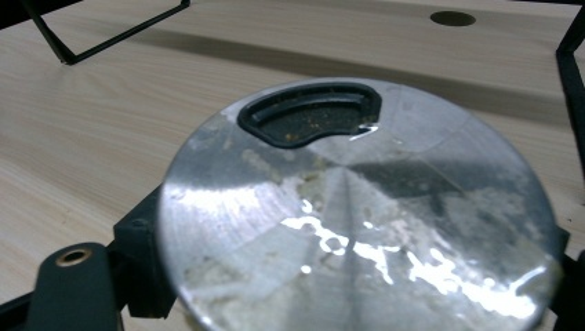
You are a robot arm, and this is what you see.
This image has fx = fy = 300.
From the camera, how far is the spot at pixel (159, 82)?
0.283 meters

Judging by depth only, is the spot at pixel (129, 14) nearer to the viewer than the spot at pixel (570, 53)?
No

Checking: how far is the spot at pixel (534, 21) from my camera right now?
0.336 meters

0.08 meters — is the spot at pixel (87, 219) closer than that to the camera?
No

